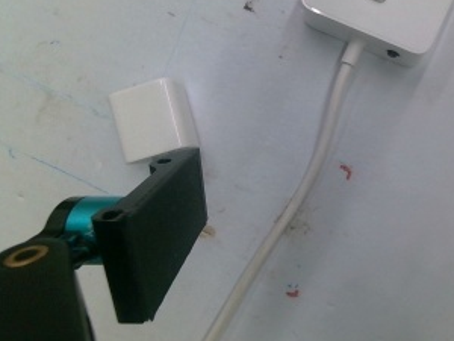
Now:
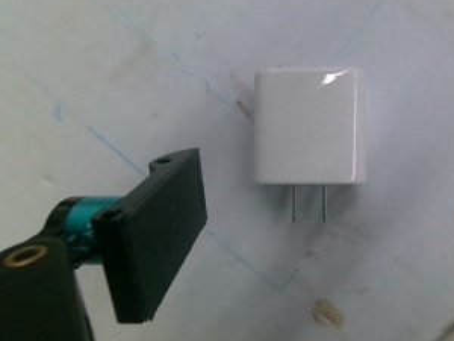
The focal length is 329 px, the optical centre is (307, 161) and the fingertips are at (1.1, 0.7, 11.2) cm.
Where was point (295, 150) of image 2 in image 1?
[142, 138]
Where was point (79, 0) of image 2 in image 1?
out of view
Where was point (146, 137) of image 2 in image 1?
[69, 153]
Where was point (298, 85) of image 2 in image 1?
[132, 98]
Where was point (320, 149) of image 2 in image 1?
[155, 133]
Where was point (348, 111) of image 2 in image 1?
[164, 105]
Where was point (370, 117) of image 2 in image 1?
[198, 100]
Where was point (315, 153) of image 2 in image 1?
[154, 136]
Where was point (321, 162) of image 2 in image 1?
[159, 141]
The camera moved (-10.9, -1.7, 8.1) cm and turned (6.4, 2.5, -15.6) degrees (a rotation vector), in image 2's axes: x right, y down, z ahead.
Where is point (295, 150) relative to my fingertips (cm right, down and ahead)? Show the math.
In image 1: (142, 138)
Lens distortion: small
Without the rotation = (142, 138) rotated by (-6.4, -2.5, 15.6) degrees = (133, 128)
Parallax in x = 133 − 295 = -162 px
Pixels from centre = 133 − 307 = -174 px
Depth = (focal length × move right − pixels from centre × move ahead) / parallax = (329 × (-10.9) − (-174) × 8.1) / (-162) = (-3586.1 − (-1409.4)) / (-162) = -2176.7 / (-162) = 13.4 cm
Right of the camera = (x − centre x) × depth / focal length = (295 − 307) × 13.4 / 329 = -0.5 cm
Down from the camera = (y − centre y) × depth / focal length = (150 − 161) × 13.4 / 329 = -0.4 cm
From the fingertips = (right, down, depth) − fingertips = (-0.5, -0.4, 13.4) − (1.1, 0.7, 11.2) = (-1.6, -1.1, 2.2) cm
Would the fingertips close on that exact spot? no
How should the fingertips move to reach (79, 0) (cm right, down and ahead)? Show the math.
In image 1: out of view, so can't triangulate
Depth by eye ≈ 17.2 cm
Right of the camera ≈ -12.1 cm
Down from the camera ≈ -8.5 cm
From the fingertips = (right, down, depth) − fingertips = (-12.1, -8.5, 17.2) − (1.1, 0.7, 11.2) = (-13.2, -9.2, 6.0) cm
Would the fingertips close on that exact spot? no
